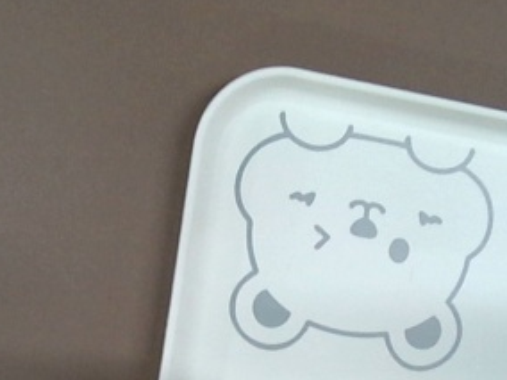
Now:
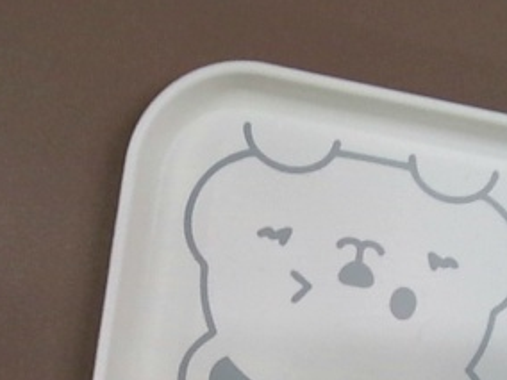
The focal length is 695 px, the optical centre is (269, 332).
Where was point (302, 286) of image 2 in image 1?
[323, 237]
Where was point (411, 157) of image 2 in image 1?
[407, 138]
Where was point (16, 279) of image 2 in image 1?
[110, 230]
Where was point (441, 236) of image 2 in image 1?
[429, 199]
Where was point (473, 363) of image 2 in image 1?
[452, 296]
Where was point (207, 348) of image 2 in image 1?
[251, 283]
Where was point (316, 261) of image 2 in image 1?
[334, 218]
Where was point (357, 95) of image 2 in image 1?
[367, 91]
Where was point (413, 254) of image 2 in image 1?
[407, 212]
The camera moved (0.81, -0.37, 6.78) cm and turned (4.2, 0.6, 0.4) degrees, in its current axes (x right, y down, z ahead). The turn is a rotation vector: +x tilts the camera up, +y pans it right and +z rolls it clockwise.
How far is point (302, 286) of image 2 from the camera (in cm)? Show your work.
In image 1: (323, 237)
Lens distortion: small
Corrected for the turn = (323, 237) rotated by (-4.2, -0.6, -0.4) degrees = (315, 288)
Shift in x = 315 - 302 = 13 px
Pixels from centre = 315 - 269 = 46 px
Depth = (focal length · move right - pixels from centre · move ahead) / shift = (695 · 0.81 - 46 · 6.78) / 13 = (562.95 - 311.88) / 13 = 251.07 / 13 = 19.3 cm
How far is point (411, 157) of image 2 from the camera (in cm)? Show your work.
In image 1: (407, 138)
Lens distortion: small
Corrected for the turn = (407, 138) rotated by (-4.2, -0.6, -0.4) degrees = (396, 191)
Shift in y = 191 - 157 = 34 px
Pixels from centre = 191 - 332 = -141 px
Depth = (focal length · move down - pixels from centre · move ahead) / shift = (695 · (-0.37) - (-141) · 6.78) / 34 = (-257.15 - (-955.98)) / 34 = 698.83 / 34 = 20.6 cm
